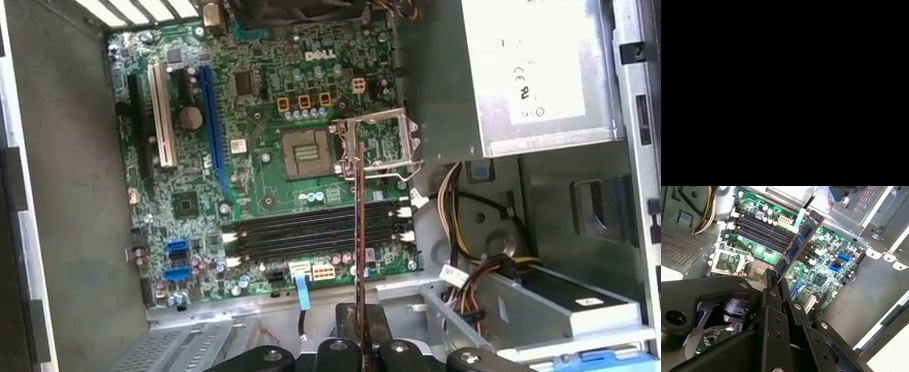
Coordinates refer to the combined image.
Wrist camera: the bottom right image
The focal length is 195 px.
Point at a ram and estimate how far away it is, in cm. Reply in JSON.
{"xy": [799, 243], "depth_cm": 15.4}
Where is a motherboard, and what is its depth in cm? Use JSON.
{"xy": [829, 256], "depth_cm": 34.8}
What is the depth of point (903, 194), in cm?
30.2
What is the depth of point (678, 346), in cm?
6.8
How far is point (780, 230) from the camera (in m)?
0.32
